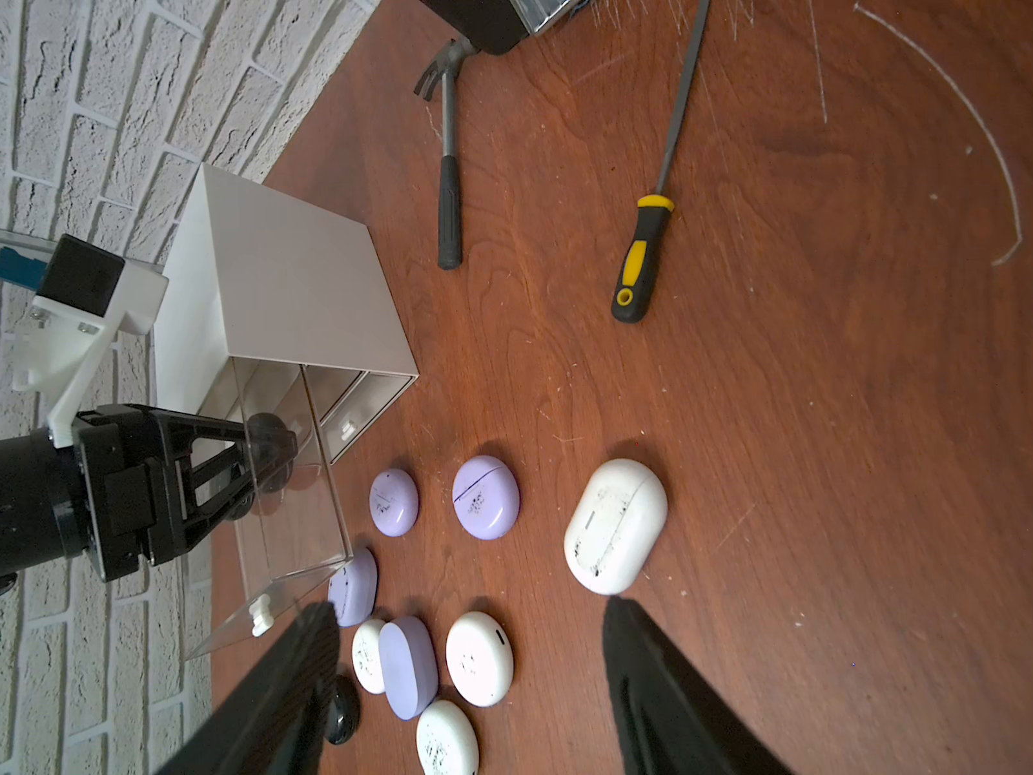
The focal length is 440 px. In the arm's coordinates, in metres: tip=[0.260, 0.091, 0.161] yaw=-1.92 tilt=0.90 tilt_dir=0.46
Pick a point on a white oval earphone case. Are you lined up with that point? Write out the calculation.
White oval earphone case: at (614, 526)
Going straight down, the gripper lands at: (692, 522)
Gap right in the image ≈ -0.028 m
Gap up in the image ≈ -0.002 m
Image right, in the arm's axes = (cos(yaw), sin(yaw)) = (cos(-1.92), sin(-1.92)) = (-0.342, -0.940)
Image up, in the arm's axes = (-sin(yaw), cos(yaw)) = (0.940, -0.342)
Move = gap right × image right + gap up × image up = -0.028 × (-0.342, -0.940) + (-0.002) × (0.940, -0.342) = (0.008, 0.027) m
Goal = tip + move = (0.260, 0.091) + (0.008, 0.027) = (0.268, 0.118) m
Distance to move = √(0.008² + 0.027²) = 0.028 m
Lined up (within 0.02 m)? 0.028 ≥ 0.02, so no
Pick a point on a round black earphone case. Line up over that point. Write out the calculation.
Round black earphone case: at (274, 429)
Going straight down, the gripper lands at: (692, 522)
Gap right in the image ≈ -0.206 m
Gap up in the image ≈ 0.041 m
Image right, in the arm's axes = (cos(yaw), sin(yaw)) = (cos(-1.92), sin(-1.92)) = (-0.342, -0.940)
Image up, in the arm's axes = (-sin(yaw), cos(yaw)) = (0.940, -0.342)
Move = gap right × image right + gap up × image up = -0.206 × (-0.342, -0.940) + 0.041 × (0.940, -0.342) = (0.109, 0.180) m
Goal = tip + move = (0.260, 0.091) + (0.109, 0.180) = (0.369, 0.271) m
Distance to move = √(0.109² + 0.180²) = 0.210 m
Lined up already (within 0.02 m)? 0.210 ≥ 0.02, so no
